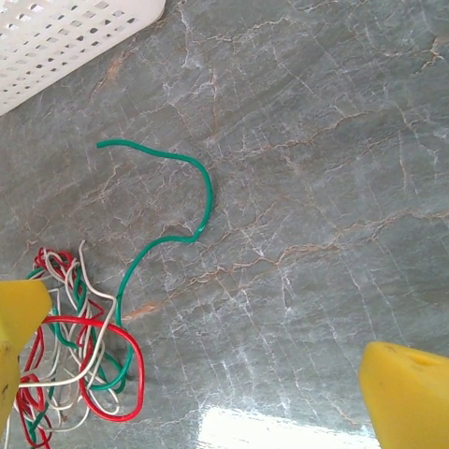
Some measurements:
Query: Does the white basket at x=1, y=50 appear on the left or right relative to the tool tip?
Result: Left, as far as I can tell.
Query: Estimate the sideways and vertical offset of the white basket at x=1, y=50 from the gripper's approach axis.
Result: It's 10.9 centimetres left and 6.9 centimetres up.
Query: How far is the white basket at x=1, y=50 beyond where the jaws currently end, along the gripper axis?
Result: 16.6 centimetres forward.
